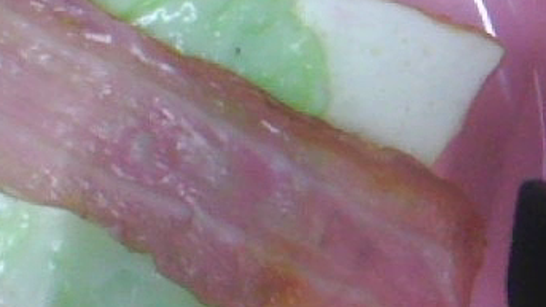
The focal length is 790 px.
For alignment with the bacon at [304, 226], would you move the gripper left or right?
right
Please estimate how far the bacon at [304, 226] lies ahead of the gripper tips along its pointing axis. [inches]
1.7 inches
